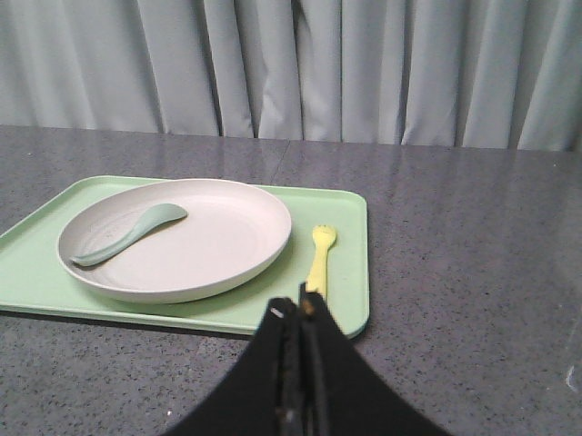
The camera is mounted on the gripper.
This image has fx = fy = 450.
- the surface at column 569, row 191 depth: 0.596 metres
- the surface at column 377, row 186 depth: 0.612 metres
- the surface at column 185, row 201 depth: 0.533 metres
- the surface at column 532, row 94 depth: 0.701 metres
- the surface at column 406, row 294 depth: 0.399 metres
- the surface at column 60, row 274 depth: 0.421 metres
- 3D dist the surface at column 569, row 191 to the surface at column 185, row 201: 0.498 metres
